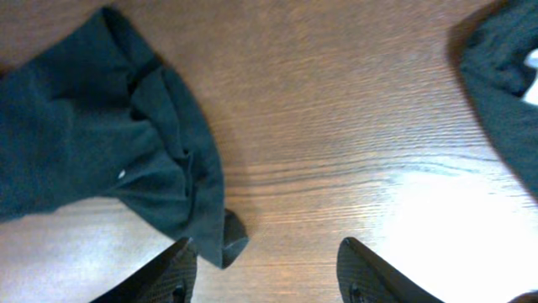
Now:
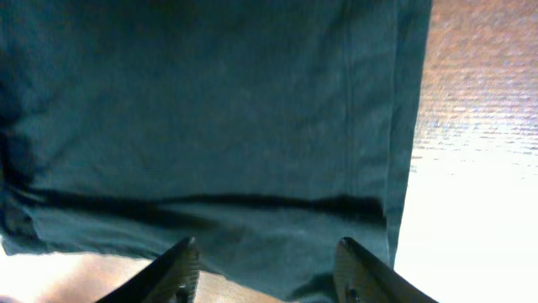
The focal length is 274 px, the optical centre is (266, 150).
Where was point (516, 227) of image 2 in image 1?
[398, 202]
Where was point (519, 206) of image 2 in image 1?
[394, 186]
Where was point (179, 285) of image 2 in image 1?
on the gripper
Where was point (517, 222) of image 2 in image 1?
[397, 198]
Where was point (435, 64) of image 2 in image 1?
[314, 103]
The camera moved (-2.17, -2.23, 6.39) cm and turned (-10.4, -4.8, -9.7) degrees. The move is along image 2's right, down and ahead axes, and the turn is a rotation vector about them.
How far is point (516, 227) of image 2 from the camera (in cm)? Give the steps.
Match in image 1: (398, 202)
Lens distortion: small
Corrected for the turn = (398, 202) rotated by (10.4, 4.8, 9.7) degrees = (417, 177)
Shift in x = 417 - 516 = -99 px
Pixels from centre = 417 - 266 = 151 px
Depth = (focal length · move right - pixels from centre · move ahead) / shift = (274 · (-2.17) - 151 · 6.39) / (-99) = (-594.58 - 964.89) / (-99) = -1559.47 / (-99) = 15.8 cm
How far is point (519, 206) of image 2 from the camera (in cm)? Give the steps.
Match in image 1: (394, 186)
Lens distortion: small
Corrected for the turn = (394, 186) rotated by (10.4, 4.8, 9.7) degrees = (417, 160)
Shift in x = 417 - 519 = -102 px
Pixels from centre = 417 - 266 = 151 px
Depth = (focal length · move right - pixels from centre · move ahead) / shift = (274 · (-2.17) - 151 · 6.39) / (-102) = (-594.58 - 964.89) / (-102) = -1559.47 / (-102) = 15.3 cm
